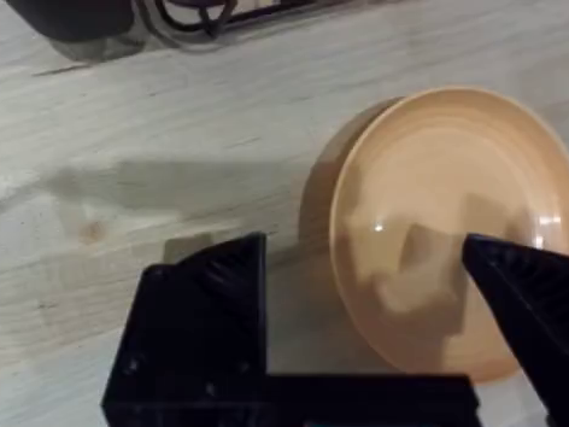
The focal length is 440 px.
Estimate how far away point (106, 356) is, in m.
0.23
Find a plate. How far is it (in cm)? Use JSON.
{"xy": [452, 229], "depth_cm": 27.7}
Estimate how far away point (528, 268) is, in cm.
16.7
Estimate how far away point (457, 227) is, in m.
0.28
